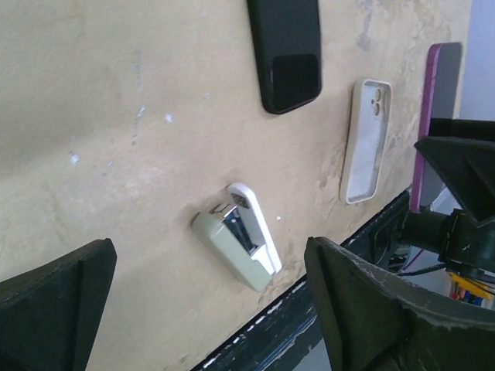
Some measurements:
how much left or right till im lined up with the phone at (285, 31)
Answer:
right by 5.6 centimeters
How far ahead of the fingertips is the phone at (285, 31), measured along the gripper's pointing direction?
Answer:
20.4 centimeters
